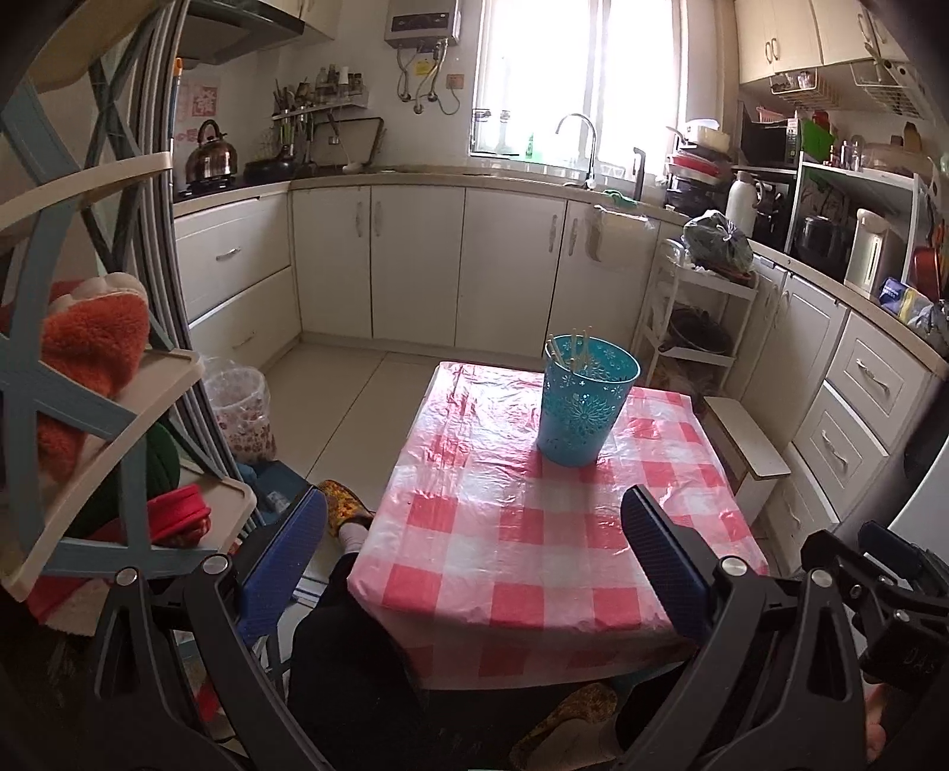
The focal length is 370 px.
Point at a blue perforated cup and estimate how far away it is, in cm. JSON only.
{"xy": [581, 405], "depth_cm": 45.5}
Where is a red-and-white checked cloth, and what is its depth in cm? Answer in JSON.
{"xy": [496, 563], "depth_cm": 37.2}
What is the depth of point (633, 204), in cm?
111.7
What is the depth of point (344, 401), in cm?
130.7
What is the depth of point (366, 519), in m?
0.804
